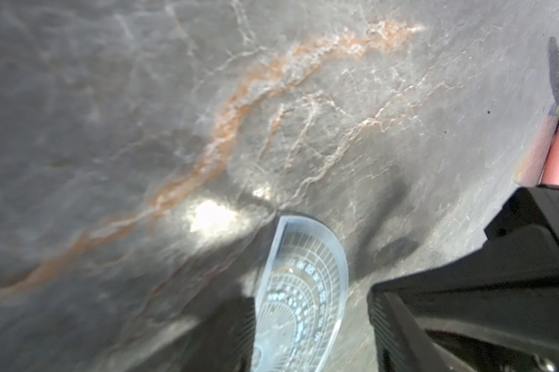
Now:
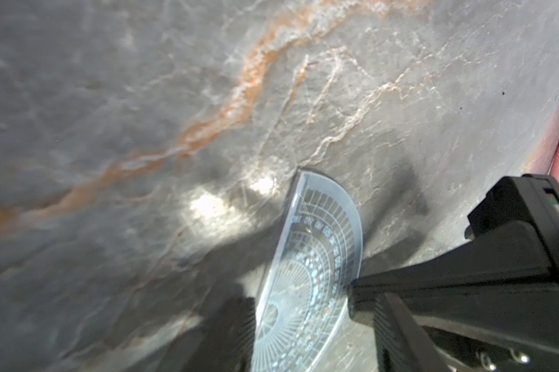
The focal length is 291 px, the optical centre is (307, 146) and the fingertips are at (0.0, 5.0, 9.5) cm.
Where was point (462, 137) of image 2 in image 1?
[447, 159]
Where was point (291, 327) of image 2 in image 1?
[276, 366]
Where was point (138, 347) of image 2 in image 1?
out of view
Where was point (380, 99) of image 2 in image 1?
[360, 135]
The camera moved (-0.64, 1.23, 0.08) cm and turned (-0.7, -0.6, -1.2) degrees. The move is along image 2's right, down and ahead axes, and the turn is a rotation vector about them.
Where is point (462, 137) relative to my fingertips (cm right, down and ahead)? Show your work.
Same point in image 1: (447, 159)
Lens distortion: small
Corrected for the turn = (447, 159) rotated by (0.7, 0.6, 1.2) degrees = (450, 158)
Disparity in y = 158 - 137 = 21 px
Pixels from centre = 158 - 146 = 12 px
Depth = (focal length * move down - pixels from centre * move ahead) / disparity = (291 * 1.23 - 12 * 0.08) / 21 = (357.93 - 0.96) / 21 = 356.97 / 21 = 17.0 cm
Right of the camera = (x - centre x) * depth / focal length = (462 - 307) * 17.0 / 291 = 9.1 cm
Down from the camera = (y - centre y) * depth / focal length = (137 - 146) * 17.0 / 291 = -0.5 cm
From the fingertips = (right, down, depth) - fingertips = (9.1, -0.5, 17.0) - (0.0, 5.0, 9.5) = (9.1, -5.5, 7.5) cm
Between the fingers? no
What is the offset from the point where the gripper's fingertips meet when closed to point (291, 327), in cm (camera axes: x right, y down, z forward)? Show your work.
Same point in image 1: (276, 366)
Lens distortion: small, but non-square pixels can throw off triangulation
Estimated depth ~ 11.7 cm
Right of the camera ~ -0.6 cm
Down from the camera ~ 6.8 cm
From the fingertips = (right, down, depth) - fingertips = (-0.6, 6.8, 11.7) - (0.0, 5.0, 9.5) = (-0.6, 1.8, 2.2) cm
Between the fingers? no
